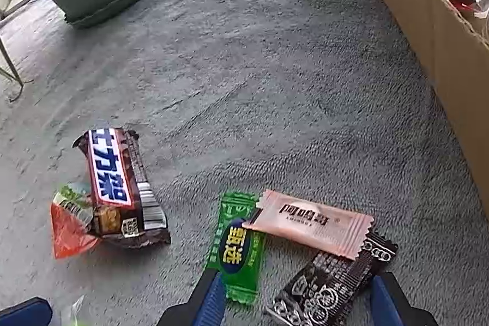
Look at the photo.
Which of the green pouch or the pink sachet at (327, 228) could be slid left, as the camera sees it, without getting any closer to the other?
The green pouch
In the camera's view, should the gripper head left or right to get from the pink sachet at (327, 228) to the green pouch?
Left
